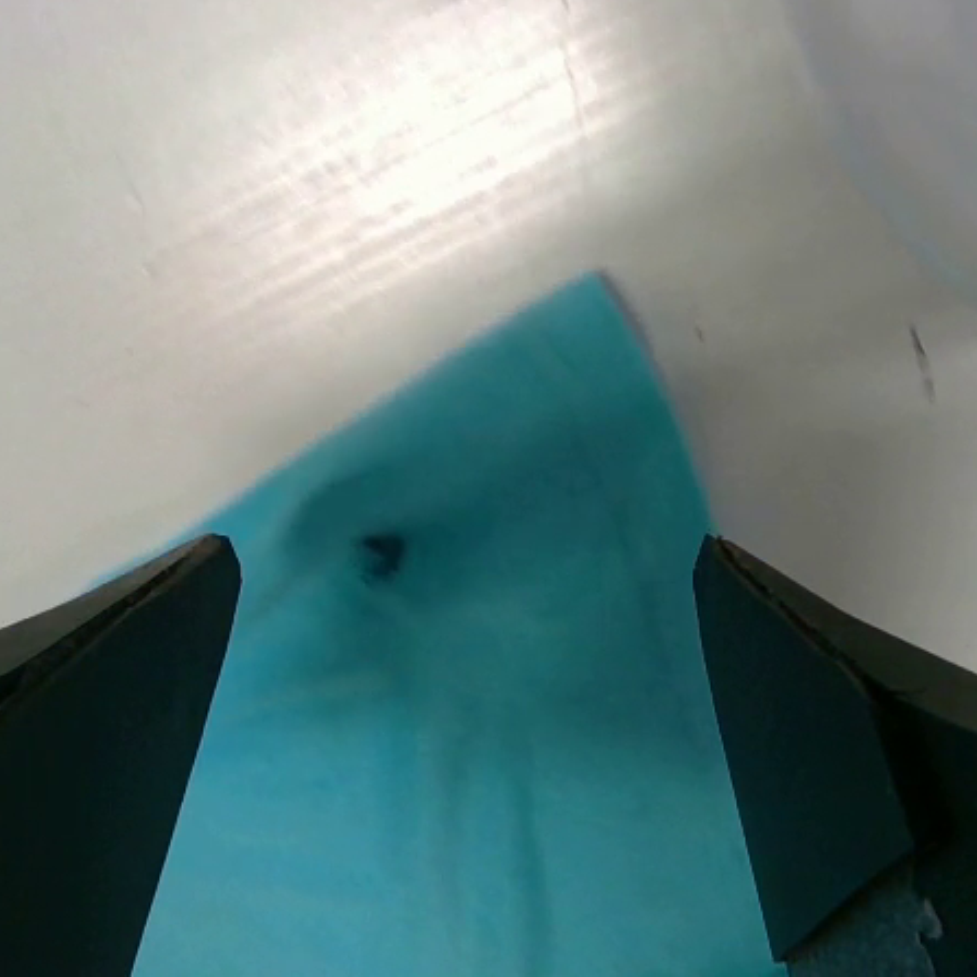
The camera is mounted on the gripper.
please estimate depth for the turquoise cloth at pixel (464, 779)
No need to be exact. 20 cm
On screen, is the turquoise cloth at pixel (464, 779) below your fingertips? yes
